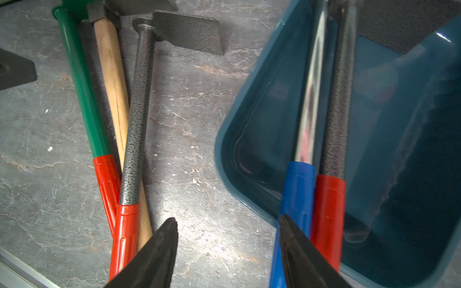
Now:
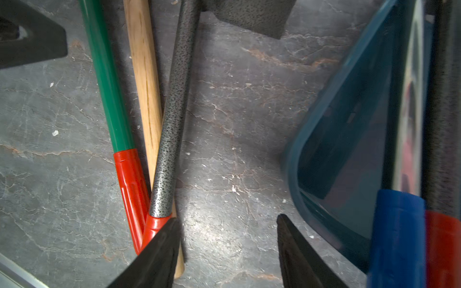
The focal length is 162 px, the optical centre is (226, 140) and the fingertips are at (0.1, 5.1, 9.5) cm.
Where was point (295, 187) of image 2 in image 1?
[221, 169]
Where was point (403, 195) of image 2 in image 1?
[300, 164]
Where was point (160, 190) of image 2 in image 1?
[126, 183]
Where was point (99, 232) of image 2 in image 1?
[86, 227]
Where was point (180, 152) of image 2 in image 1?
[148, 154]
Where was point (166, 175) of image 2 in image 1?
[131, 171]
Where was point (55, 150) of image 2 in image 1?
[50, 163]
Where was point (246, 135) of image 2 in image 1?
[202, 135]
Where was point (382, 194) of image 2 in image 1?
[288, 166]
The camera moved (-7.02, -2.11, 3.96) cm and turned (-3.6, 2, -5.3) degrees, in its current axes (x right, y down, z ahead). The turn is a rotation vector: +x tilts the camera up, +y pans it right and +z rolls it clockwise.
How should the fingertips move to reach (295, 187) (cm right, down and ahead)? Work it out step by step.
In image 1: (221, 169)
Lens distortion: small
Without the rotation = (221, 169) rotated by (3.6, -2, 5.3) degrees = (213, 158)
Shift in x = 213 − 295 = -82 px
Pixels from centre = 213 − 226 = -13 px
Depth = (focal length × move right − pixels from centre × move ahead) / shift = (162 × (-7.02) − (-13) × 3.96) / (-82) = (-1137.24 − (-51.48)) / (-82) = -1085.76 / (-82) = 13.2 cm
Right of the camera ≈ 5.7 cm
Down from the camera ≈ 3.6 cm
From the fingertips = (right, down, depth) − fingertips = (5.7, 3.6, 13.2) − (0.1, 5.1, 9.5) = (5.6, -1.5, 3.7) cm
Between the fingers? no
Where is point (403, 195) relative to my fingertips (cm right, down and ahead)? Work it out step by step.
In image 1: (300, 164)
Lens distortion: small
Without the rotation = (300, 164) rotated by (3.6, -2, 5.3) degrees = (291, 160)
Shift in x = 291 − 403 = -112 px
Pixels from centre = 291 − 226 = 65 px
Depth = (focal length × move right − pixels from centre × move ahead) / shift = (162 × (-7.02) − 65 × 3.96) / (-112) = (-1137.24 − 257.4) / (-112) = -1394.64 / (-112) = 12.5 cm
Right of the camera ≈ 13.8 cm
Down from the camera ≈ 4.0 cm
From the fingertips = (right, down, depth) − fingertips = (13.8, 4.0, 12.5) − (0.1, 5.1, 9.5) = (13.7, -1.1, 3.0) cm
Between the fingers? no
